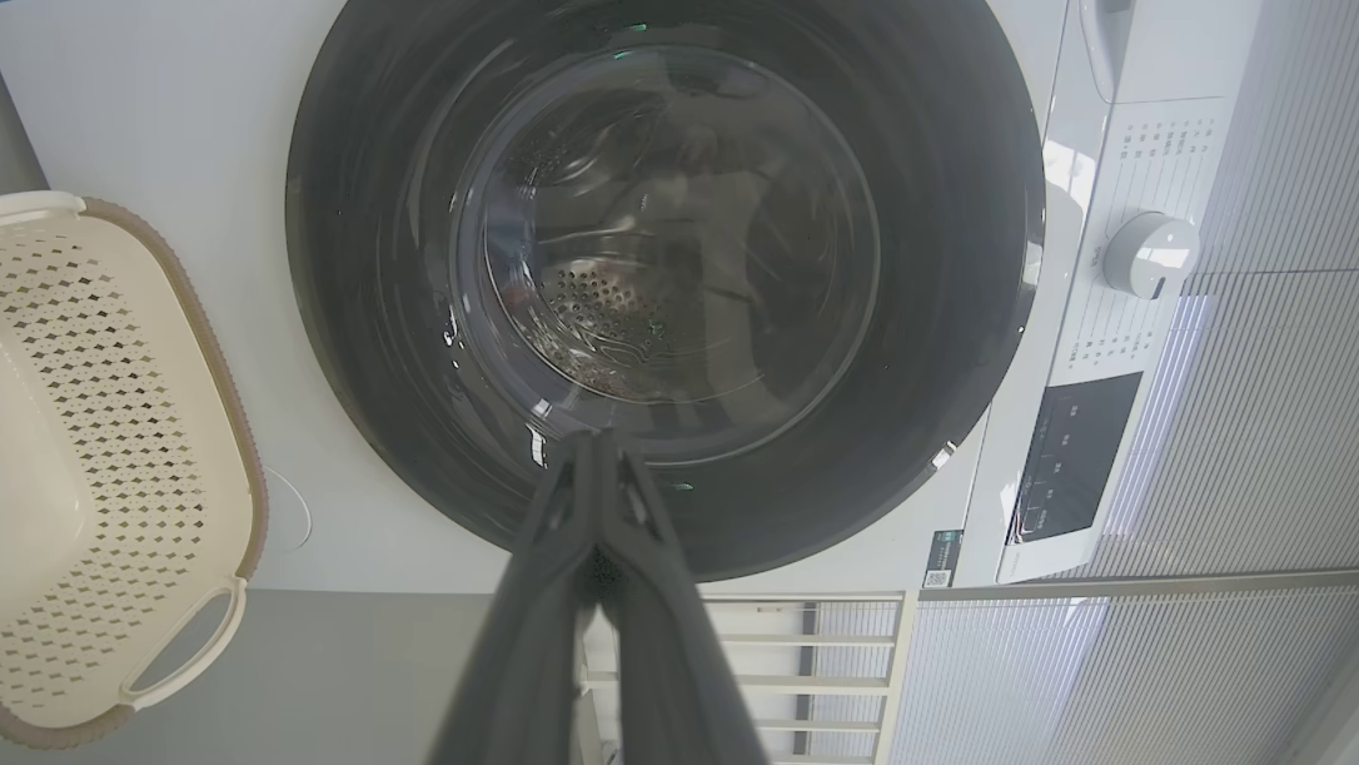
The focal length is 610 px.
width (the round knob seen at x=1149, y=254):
5.1 cm
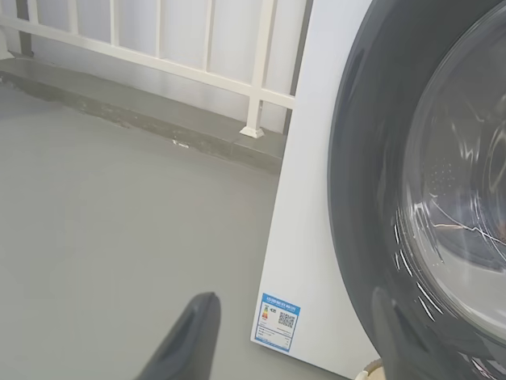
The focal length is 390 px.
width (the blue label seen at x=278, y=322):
6.6 cm
